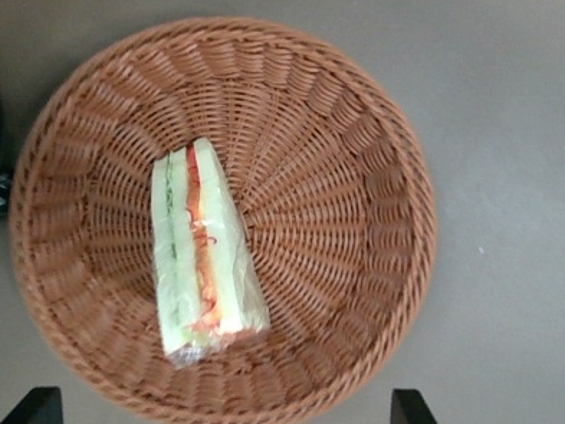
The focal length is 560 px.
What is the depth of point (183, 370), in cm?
43.6
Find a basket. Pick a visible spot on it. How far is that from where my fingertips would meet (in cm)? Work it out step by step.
Where the fingertips would meet: at (231, 395), depth ≈ 16.3 cm
Basket: at (368, 124), depth ≈ 38.5 cm
Ahead = object depth - fingertip depth = 38.5 - 16.3 = 22.2 cm
Right of the fingertips ≈ 7.8 cm
Down from the fingertips ≈ -11.7 cm
Total distance = √(ahead² + right² + down²) = √(22.2² + 7.8² + (-11.7)²) = 26.3 cm
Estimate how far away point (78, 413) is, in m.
0.464
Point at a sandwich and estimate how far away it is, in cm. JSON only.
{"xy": [200, 246], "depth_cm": 34.9}
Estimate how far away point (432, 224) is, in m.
0.381
